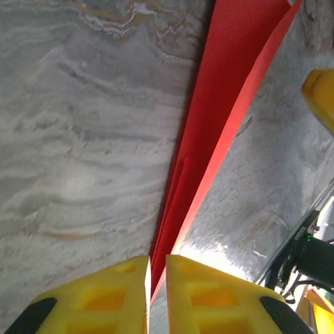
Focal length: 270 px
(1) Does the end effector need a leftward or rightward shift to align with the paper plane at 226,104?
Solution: right
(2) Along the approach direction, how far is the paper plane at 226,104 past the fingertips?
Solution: approximately 7.2 cm
